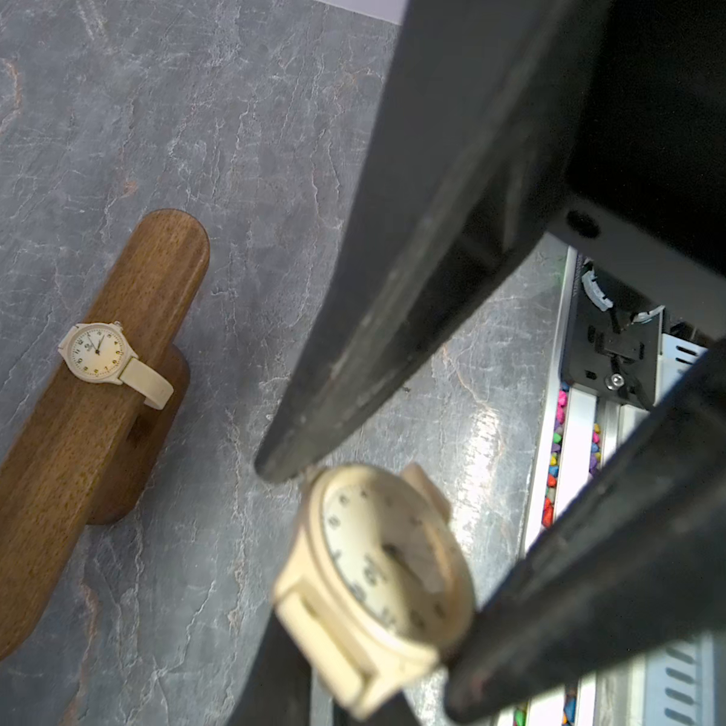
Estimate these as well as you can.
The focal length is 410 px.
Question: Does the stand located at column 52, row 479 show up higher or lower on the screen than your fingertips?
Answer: Higher.

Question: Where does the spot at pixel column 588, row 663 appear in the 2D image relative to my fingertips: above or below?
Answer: Below.

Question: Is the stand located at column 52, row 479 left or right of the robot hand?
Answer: Left.

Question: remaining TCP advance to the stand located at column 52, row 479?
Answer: About 10.2 centimetres.

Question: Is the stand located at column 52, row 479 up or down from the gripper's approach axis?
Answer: Down.

